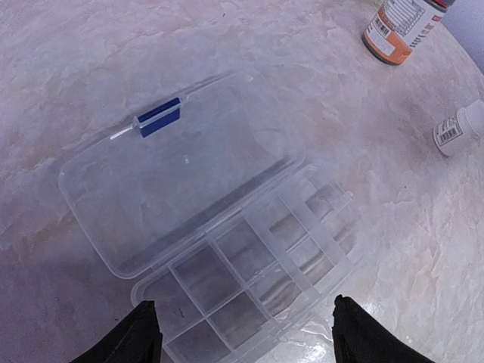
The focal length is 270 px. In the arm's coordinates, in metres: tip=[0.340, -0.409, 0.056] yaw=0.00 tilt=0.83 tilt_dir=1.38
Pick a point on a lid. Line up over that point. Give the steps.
Lid: pixel (174, 181)
Going straight down, the gripper lands at: (229, 303)
Offset right in the picture ≈ -0.033 m
Offset up in the picture ≈ 0.069 m
Picture right, in the arm's axes = (cos(yaw), sin(yaw)) = (cos(0.00), sin(0.00)) = (1.000, 0.000)
Picture up, in the arm's axes = (-sin(yaw), cos(yaw)) = (0.000, 1.000)
Move = offset right × picture right + offset up × picture up = -0.033 × (1.000, 0.000) + 0.069 × (0.000, 1.000) = (-0.033, 0.069) m
Target = tip + move = (0.340, -0.409) + (-0.033, 0.069) = (0.307, -0.340) m
Length of the move = √((-0.033)² + 0.069²) = 0.076 m
Already lined up (within 0.02 m)? 0.076 ≥ 0.02, so no
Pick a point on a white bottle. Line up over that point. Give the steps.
White bottle: pixel (457, 130)
Going straight down, the gripper lands at: (229, 303)
Offset right in the picture ≈ 0.193 m
Offset up in the picture ≈ 0.115 m
Picture right, in the arm's axes = (cos(yaw), sin(yaw)) = (cos(0.00), sin(0.00)) = (1.000, 0.000)
Picture up, in the arm's axes = (-sin(yaw), cos(yaw)) = (0.000, 1.000)
Move = offset right × picture right + offset up × picture up = 0.193 × (1.000, 0.000) + 0.115 × (0.000, 1.000) = (0.193, 0.115) m
Target = tip + move = (0.340, -0.409) + (0.193, 0.115) = (0.533, -0.294) m
Length of the move = √(0.193² + 0.115²) = 0.225 m
Already lined up (within 0.02 m)? 0.225 ≥ 0.02, so no
